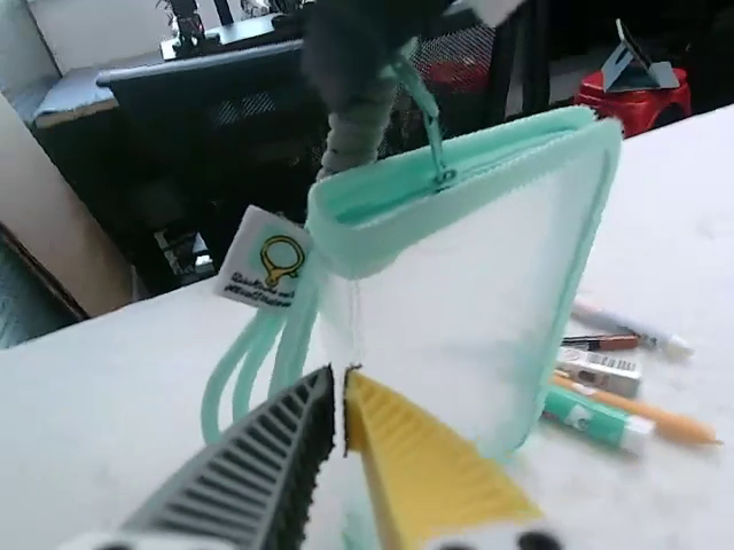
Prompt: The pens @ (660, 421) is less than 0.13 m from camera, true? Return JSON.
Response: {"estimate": false}

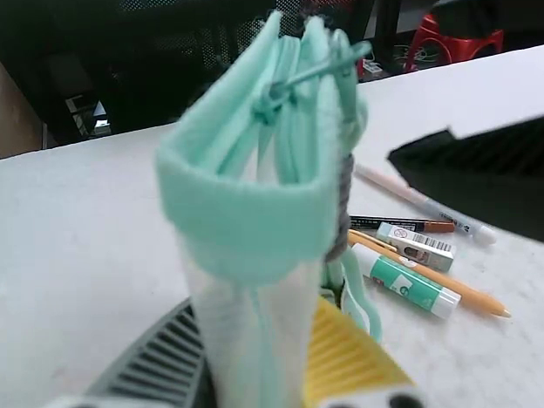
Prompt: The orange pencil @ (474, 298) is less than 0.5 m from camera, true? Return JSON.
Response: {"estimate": true}

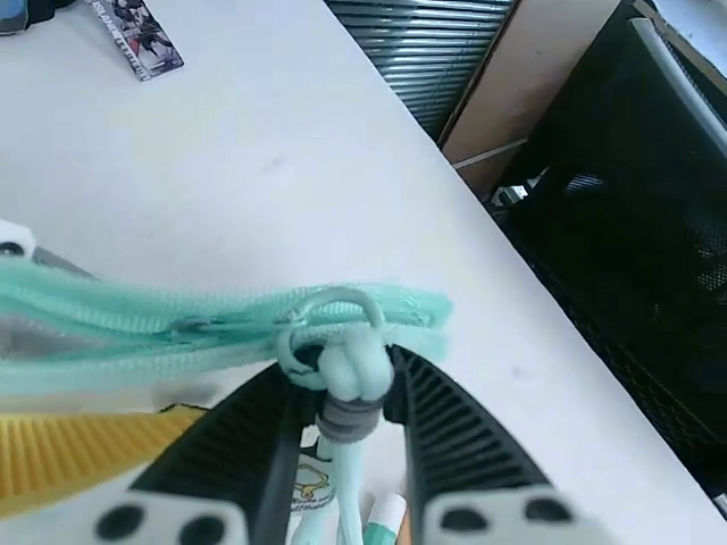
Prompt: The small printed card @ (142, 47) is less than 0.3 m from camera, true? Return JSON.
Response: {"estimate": false}

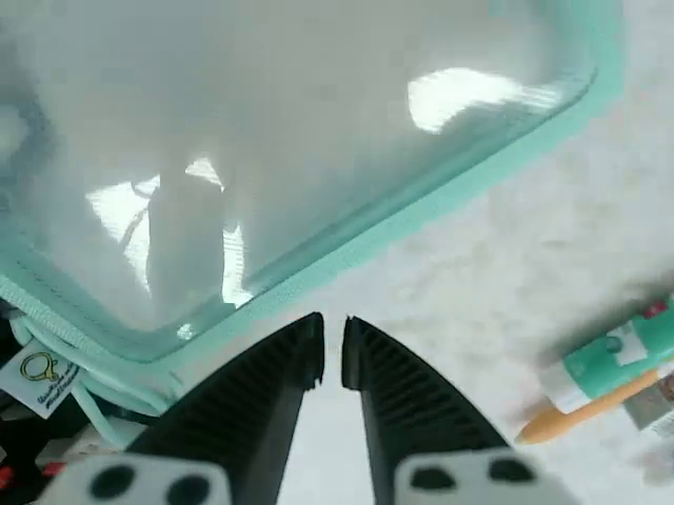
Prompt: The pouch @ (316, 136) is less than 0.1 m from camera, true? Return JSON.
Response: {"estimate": false}

